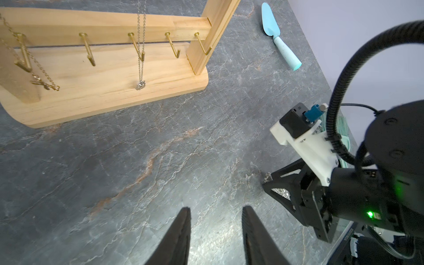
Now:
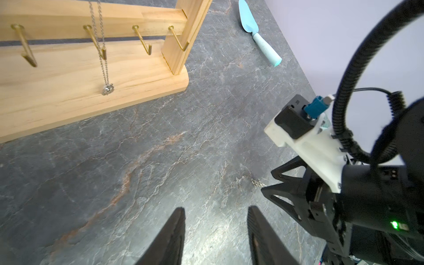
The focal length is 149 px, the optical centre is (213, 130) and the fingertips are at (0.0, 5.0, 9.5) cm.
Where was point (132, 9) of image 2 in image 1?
[166, 19]
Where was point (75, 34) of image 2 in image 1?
[121, 40]
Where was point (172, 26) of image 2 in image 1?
[198, 32]
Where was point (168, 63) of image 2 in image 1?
[191, 64]
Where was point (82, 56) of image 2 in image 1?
[121, 56]
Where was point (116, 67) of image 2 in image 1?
[147, 66]
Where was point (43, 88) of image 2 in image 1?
[92, 81]
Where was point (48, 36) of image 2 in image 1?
[102, 41]
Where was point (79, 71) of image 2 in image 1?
[118, 68]
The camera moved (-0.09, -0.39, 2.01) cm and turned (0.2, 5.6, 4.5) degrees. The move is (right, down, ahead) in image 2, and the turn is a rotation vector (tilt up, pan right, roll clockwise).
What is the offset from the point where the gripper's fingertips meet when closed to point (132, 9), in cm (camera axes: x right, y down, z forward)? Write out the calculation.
Match in image 1: (166, 19)
Lens distortion: small
Corrected for the turn = (166, 19) rotated by (-0.2, -5.6, -4.5) degrees = (141, 20)
Shift in y = 20 - 9 = 11 px
Pixels from centre = 20 - 130 = -110 px
Depth = (focal length * move down - pixels from centre * move ahead) / shift = (149 * (-0.39) - (-110) * 2.01) / 11 = (-58.11 - (-221.1)) / 11 = 162.99 / 11 = 14.8 cm
Right of the camera: about -8.1 cm
Down from the camera: about -11.3 cm
Offset = (right, down, depth) - fingertips = (-8.1, -11.3, 14.8) - (0.0, 5.0, 9.5) = (-8.1, -16.3, 5.3) cm
Between the fingers? no
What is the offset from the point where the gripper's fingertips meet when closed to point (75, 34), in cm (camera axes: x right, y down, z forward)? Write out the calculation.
Match in image 1: (121, 40)
Lens distortion: small
Corrected for the turn = (121, 40) rotated by (-0.2, -5.6, -4.5) degrees = (92, 43)
Shift in x = 92 - 75 = 17 px
Pixels from centre = 92 - 213 = -121 px
Depth = (focal length * move right - pixels from centre * move ahead) / shift = (149 * (-0.09) - (-121) * 2.01) / 17 = (-13.41 - (-243.21)) / 17 = 229.8 / 17 = 13.5 cm
Right of the camera: about -12.5 cm
Down from the camera: about -8.2 cm
Offset = (right, down, depth) - fingertips = (-12.5, -8.2, 13.5) - (0.0, 5.0, 9.5) = (-12.5, -13.2, 4.0) cm
Between the fingers? no
